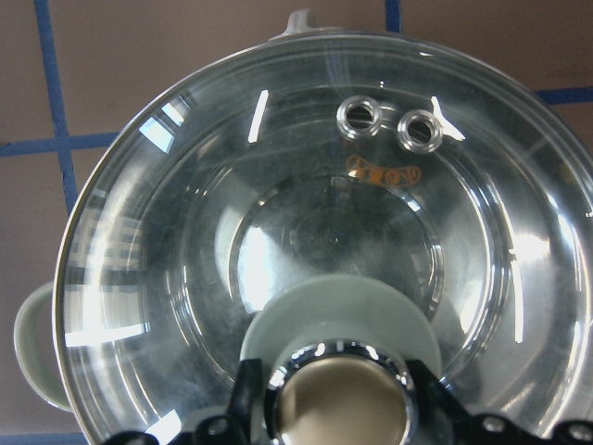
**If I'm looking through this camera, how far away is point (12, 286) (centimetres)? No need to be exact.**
33 cm

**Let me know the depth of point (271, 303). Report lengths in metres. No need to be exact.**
0.15 m

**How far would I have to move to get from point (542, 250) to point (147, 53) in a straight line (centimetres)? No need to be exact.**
27 cm

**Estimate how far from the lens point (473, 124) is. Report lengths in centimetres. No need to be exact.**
18 cm

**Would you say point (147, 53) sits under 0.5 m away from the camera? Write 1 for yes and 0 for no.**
1

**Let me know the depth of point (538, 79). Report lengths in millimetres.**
281 mm

